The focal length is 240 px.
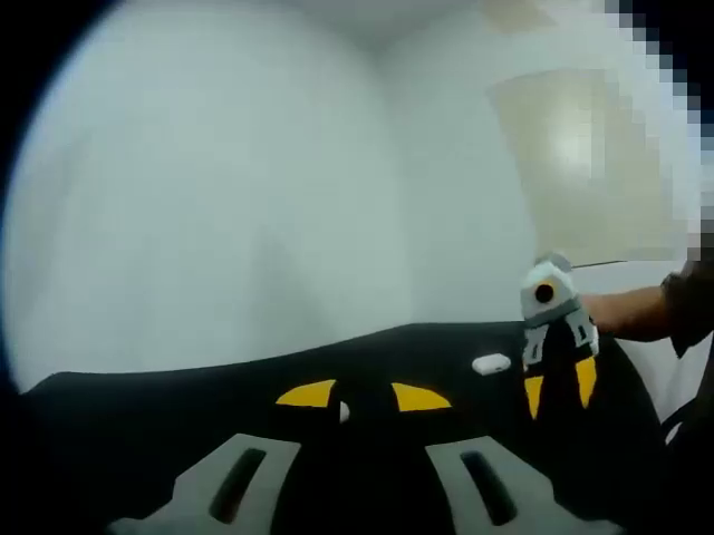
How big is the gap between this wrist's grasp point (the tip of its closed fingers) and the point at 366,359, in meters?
0.363

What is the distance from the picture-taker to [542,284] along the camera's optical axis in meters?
0.209

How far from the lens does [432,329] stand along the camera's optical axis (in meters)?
0.719

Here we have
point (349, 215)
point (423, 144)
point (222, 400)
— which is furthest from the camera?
point (423, 144)

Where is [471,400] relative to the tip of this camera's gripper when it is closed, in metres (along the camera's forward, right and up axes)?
(0.103, 0.127, -0.096)

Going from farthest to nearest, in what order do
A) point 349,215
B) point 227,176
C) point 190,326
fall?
1. point 349,215
2. point 227,176
3. point 190,326

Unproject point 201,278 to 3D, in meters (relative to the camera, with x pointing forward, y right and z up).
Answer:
(0.443, -0.370, -0.006)

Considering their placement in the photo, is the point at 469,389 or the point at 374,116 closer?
the point at 469,389

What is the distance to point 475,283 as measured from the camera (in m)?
0.747

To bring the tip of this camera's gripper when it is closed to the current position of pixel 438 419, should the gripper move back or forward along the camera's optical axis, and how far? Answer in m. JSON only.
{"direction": "back", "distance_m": 0.057}

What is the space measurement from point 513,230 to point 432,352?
49.3 centimetres

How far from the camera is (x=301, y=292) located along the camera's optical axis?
0.621 m

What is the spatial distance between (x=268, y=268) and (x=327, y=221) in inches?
9.41

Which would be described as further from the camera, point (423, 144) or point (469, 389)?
point (423, 144)

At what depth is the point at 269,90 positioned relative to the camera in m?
0.575

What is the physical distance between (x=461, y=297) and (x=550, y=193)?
48.1cm

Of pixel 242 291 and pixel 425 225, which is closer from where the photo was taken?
pixel 242 291

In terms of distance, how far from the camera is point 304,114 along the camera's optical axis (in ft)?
2.190

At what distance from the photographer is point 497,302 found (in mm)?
690

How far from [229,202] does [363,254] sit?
45.0 centimetres

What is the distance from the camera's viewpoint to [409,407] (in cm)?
7.8

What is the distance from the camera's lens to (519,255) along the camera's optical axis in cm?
63.2

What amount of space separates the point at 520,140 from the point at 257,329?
99.7 cm

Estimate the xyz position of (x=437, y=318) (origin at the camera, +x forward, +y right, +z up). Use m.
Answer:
(0.852, 0.276, -0.162)

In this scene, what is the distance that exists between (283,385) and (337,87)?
3.570 ft

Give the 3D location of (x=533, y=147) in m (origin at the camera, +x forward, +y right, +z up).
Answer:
(0.552, 0.565, 0.427)

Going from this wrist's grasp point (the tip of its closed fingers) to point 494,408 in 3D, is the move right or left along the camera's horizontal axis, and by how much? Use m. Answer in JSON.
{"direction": "right", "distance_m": 0.142}
